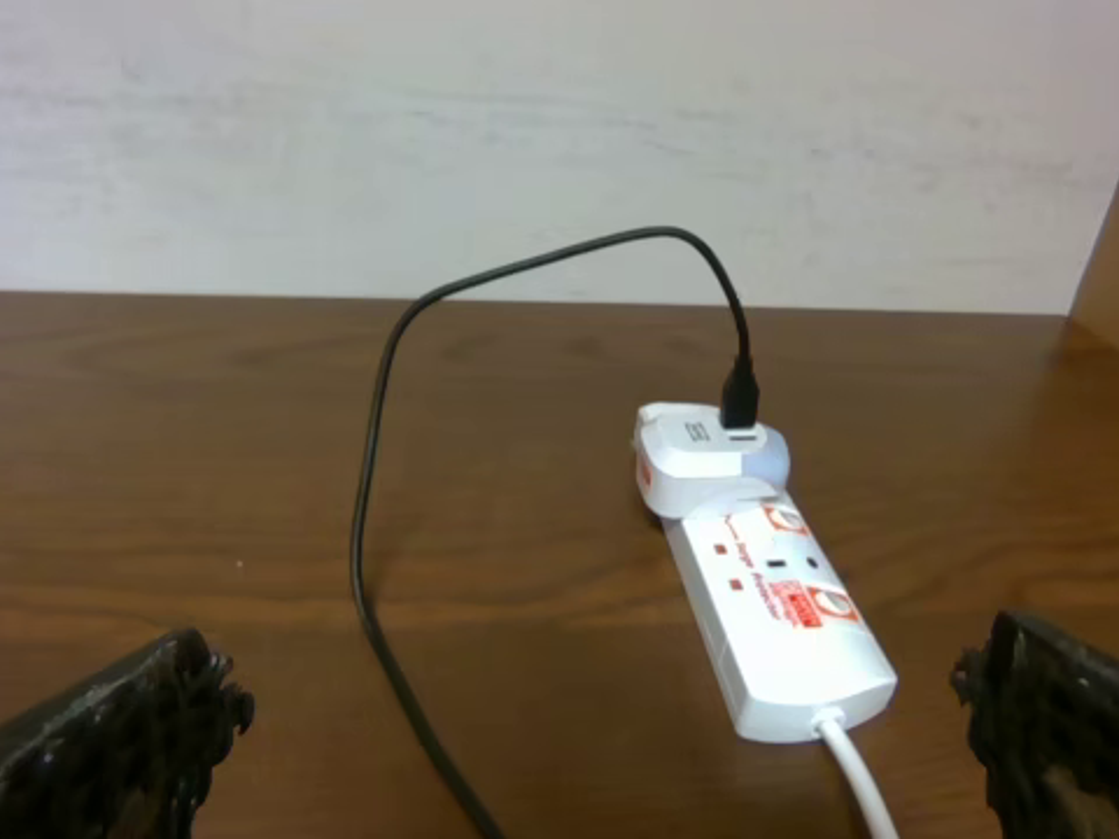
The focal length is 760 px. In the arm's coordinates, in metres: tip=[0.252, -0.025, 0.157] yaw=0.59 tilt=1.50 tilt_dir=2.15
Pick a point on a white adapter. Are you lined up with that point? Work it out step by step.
White adapter: at (807, 677)
Spot straight below the gripper: below the image
Error right in the image ~ 0.089 m
Error up in the image ~ 0.128 m
Image right, in the arm's axes = (cos(yaw), sin(yaw)) = (cos(0.59), sin(0.59)) = (0.831, 0.556)
Image up, in the arm's axes = (-sin(yaw), cos(yaw)) = (-0.556, 0.831)
Move = error right * image right + error up * image up = 0.089 * (0.831, 0.556) + 0.128 * (-0.556, 0.831) = (0.003, 0.156) m
Target = tip + move = (0.252, -0.025) + (0.003, 0.156) = (0.255, 0.131) m
Distance to move = sqrt(0.003**2 + 0.156**2) = 0.156 m
Lined up (within 0.02 m)? 0.156 >= 0.02, so no
